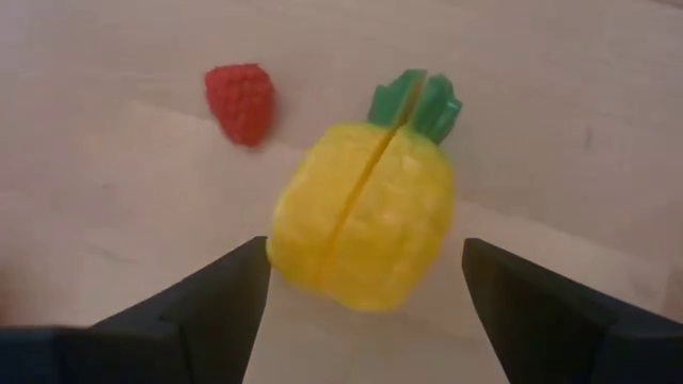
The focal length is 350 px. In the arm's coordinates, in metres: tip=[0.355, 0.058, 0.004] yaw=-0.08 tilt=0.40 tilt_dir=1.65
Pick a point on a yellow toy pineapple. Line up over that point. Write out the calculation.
Yellow toy pineapple: at (361, 228)
Where the gripper would land: (373, 249)
Offset right in the image ~ -0.004 m
Offset up in the image ~ 0.008 m
Image right, in the arm's axes = (cos(yaw), sin(yaw)) = (cos(-0.08), sin(-0.08)) = (0.997, -0.080)
Image up, in the arm's axes = (-sin(yaw), cos(yaw)) = (0.080, 0.997)
Move = offset right * image right + offset up * image up = -0.004 * (0.997, -0.080) + 0.008 * (0.080, 0.997) = (-0.003, 0.008) m
Target = tip + move = (0.355, 0.058) + (-0.003, 0.008) = (0.352, 0.066) m
Length of the move = sqrt((-0.003)**2 + 0.008**2) = 0.009 m
Already lined up (within 0.02 m)? 0.009 < 0.02, so yes
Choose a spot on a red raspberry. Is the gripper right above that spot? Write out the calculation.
Red raspberry: at (239, 104)
Where the gripper would land: (373, 249)
Offset right in the image ~ -0.045 m
Offset up in the image ~ 0.048 m
Image right, in the arm's axes = (cos(yaw), sin(yaw)) = (cos(-0.08), sin(-0.08)) = (0.997, -0.080)
Image up, in the arm's axes = (-sin(yaw), cos(yaw)) = (0.080, 0.997)
Move = offset right * image right + offset up * image up = -0.045 * (0.997, -0.080) + 0.048 * (0.080, 0.997) = (-0.041, 0.051) m
Target = tip + move = (0.355, 0.058) + (-0.041, 0.051) = (0.314, 0.109) m
Length of the move = sqrt((-0.041)**2 + 0.051**2) = 0.065 m
Lined up (within 0.02 m)? 0.065 >= 0.02, so no
